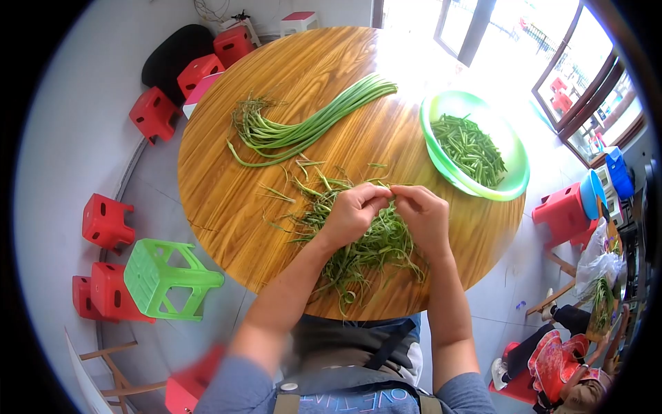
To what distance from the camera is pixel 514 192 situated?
0.303 meters

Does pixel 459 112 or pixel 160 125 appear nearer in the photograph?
pixel 459 112

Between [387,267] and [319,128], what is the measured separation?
0.328 meters

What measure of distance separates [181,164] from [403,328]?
0.747 m

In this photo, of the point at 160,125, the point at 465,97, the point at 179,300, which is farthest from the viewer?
the point at 160,125

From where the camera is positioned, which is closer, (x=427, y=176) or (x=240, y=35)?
(x=427, y=176)

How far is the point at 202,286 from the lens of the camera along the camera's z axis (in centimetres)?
82.3

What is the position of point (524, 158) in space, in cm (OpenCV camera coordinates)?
(44.4, -13.0, 33.9)

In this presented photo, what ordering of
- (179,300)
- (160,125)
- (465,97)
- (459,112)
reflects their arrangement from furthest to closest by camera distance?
(160,125), (179,300), (459,112), (465,97)

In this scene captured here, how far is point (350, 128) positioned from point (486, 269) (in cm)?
44.3

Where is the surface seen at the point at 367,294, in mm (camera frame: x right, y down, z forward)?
(55, 143, 352)

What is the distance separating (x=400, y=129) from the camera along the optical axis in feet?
1.502

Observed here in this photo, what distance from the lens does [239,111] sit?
0.474 m

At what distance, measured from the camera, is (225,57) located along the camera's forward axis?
1.375 meters

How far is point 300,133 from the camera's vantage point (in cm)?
43.9

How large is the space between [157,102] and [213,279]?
142.3cm

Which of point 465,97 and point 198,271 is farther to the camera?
point 198,271

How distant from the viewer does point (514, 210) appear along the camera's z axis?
1.289ft

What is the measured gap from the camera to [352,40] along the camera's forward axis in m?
0.612

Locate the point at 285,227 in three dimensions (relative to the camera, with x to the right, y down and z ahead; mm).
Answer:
(-97, 26, 390)

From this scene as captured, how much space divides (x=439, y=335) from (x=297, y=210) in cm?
34.9

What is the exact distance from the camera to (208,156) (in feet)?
1.500

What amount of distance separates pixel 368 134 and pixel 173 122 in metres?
1.718
